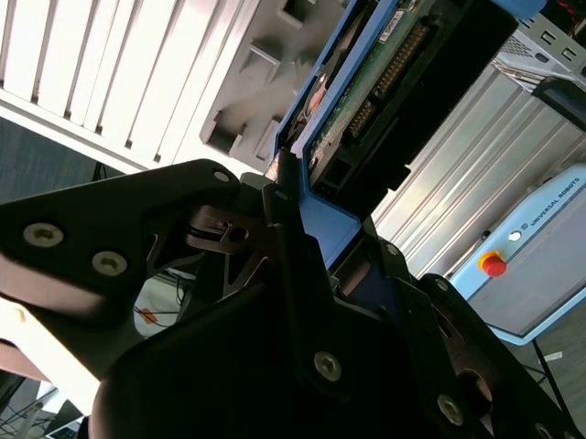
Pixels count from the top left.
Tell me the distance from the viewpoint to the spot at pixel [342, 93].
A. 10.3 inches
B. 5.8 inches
B
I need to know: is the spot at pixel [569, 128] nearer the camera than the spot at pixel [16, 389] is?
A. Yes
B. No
A
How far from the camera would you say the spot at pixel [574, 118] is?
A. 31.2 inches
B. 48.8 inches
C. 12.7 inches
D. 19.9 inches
C
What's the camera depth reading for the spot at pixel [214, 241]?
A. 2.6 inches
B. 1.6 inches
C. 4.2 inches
C
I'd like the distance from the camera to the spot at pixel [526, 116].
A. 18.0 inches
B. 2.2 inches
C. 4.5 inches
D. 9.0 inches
A
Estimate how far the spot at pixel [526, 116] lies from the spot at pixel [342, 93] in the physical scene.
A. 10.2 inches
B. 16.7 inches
B
